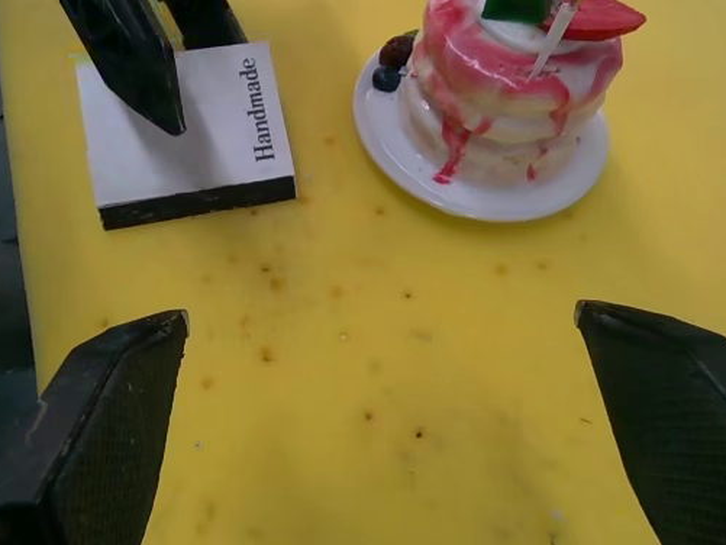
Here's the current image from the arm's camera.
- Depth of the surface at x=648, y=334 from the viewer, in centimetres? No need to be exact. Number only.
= 8
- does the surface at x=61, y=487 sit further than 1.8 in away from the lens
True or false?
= True
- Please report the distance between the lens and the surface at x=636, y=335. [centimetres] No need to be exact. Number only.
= 9
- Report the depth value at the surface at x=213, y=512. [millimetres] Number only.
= 192
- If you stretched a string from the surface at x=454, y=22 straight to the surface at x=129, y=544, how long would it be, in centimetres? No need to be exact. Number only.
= 21
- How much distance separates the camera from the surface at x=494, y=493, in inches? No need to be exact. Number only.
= 8
